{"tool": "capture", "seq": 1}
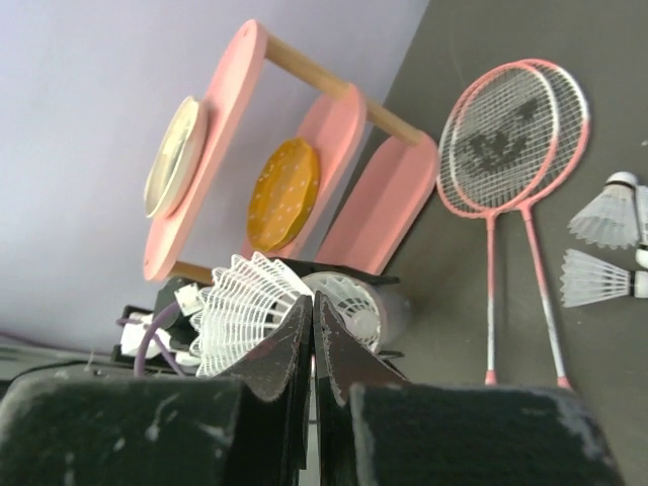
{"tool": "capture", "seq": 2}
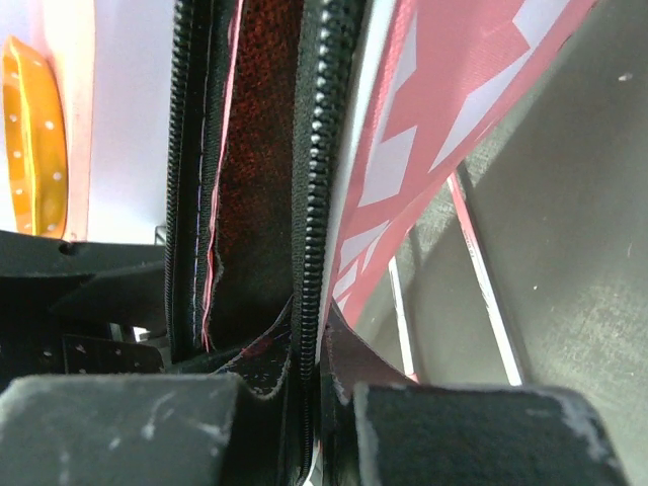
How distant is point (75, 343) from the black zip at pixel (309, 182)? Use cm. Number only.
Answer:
13.0
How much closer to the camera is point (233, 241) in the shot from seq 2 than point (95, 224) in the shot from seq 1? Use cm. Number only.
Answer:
61.8
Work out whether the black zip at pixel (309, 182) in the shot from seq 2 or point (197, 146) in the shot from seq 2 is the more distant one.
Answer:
point (197, 146) in the shot from seq 2
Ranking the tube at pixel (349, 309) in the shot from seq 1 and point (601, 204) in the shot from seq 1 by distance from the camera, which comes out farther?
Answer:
point (601, 204) in the shot from seq 1
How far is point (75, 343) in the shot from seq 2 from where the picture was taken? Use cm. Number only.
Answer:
15.2
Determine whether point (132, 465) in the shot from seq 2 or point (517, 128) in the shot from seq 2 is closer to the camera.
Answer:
point (132, 465) in the shot from seq 2
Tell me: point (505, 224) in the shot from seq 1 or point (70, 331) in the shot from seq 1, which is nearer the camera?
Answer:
point (505, 224) in the shot from seq 1
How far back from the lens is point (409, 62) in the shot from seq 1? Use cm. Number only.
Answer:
81.9
